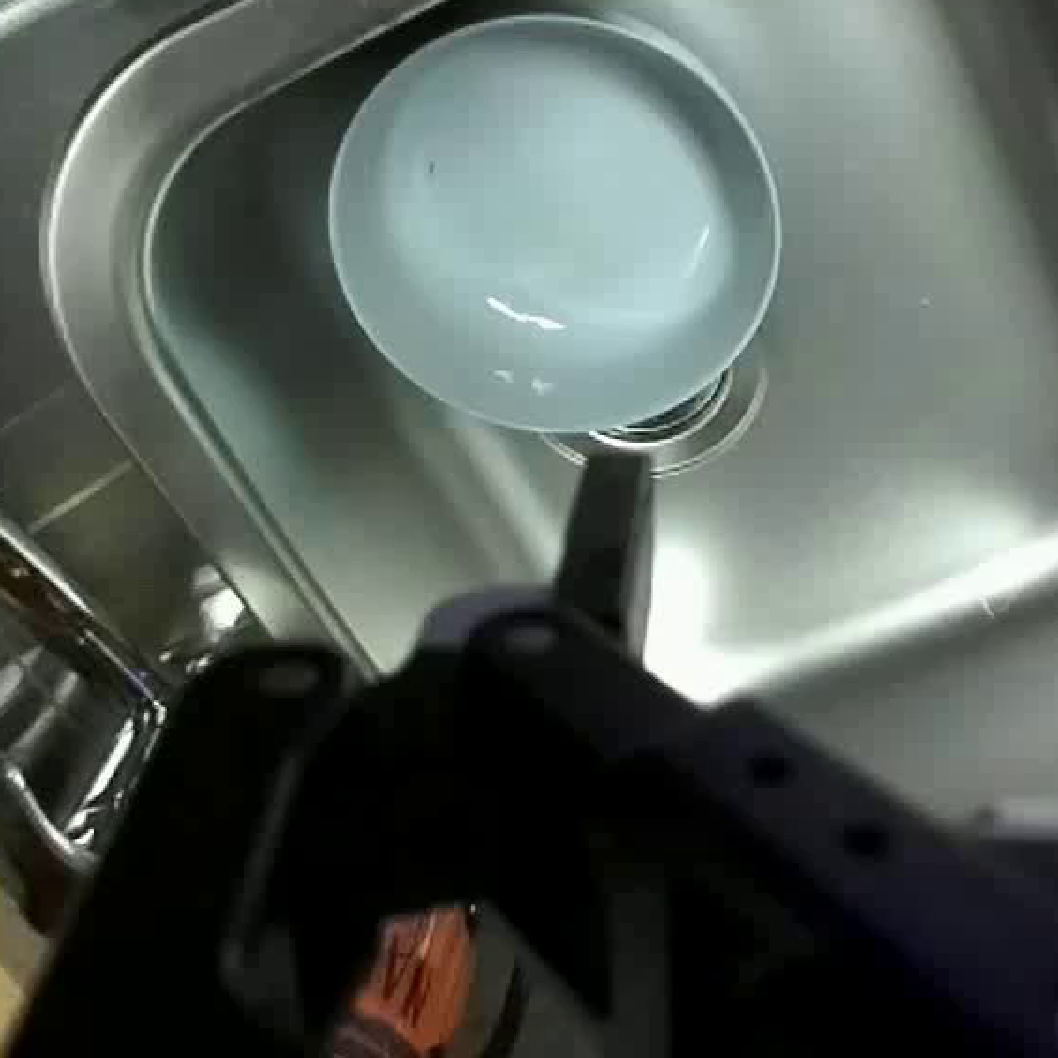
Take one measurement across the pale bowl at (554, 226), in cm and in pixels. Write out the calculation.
Real span ≈ 18.0 cm
Edges: (329, 225), (779, 225)
Span in pixels = 779 - 329 = 450 px
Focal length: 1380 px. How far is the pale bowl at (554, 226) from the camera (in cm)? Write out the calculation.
Distance from the camera = focal length × real span / span in pixels = 1380 × 18.0 / 450 = 55.2 cm
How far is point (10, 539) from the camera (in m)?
0.405
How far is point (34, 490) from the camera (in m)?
0.489
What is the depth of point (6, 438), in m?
0.478
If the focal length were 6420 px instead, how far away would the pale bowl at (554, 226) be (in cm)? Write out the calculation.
Distance from the camera = focal length × real span / span in pixels = 6420 × 18.0 / 450 = 256.8 cm
